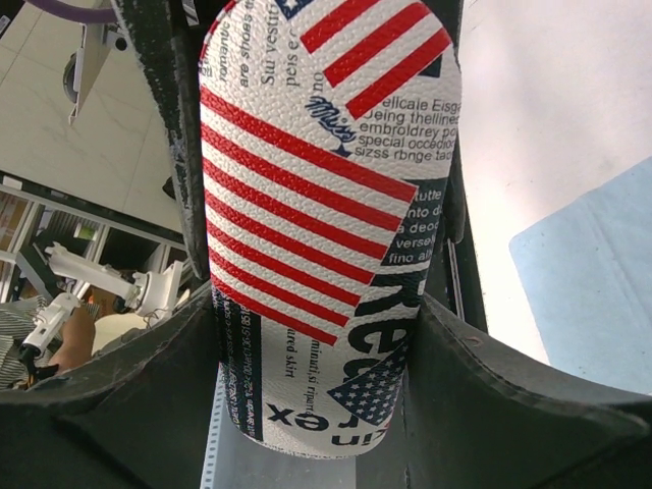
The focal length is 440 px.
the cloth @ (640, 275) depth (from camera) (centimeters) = 27.6
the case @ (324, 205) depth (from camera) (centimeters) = 9.9
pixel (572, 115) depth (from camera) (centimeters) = 35.3
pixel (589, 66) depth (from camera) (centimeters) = 35.5
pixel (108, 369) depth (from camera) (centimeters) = 7.8
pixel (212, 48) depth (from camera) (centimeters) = 9.1
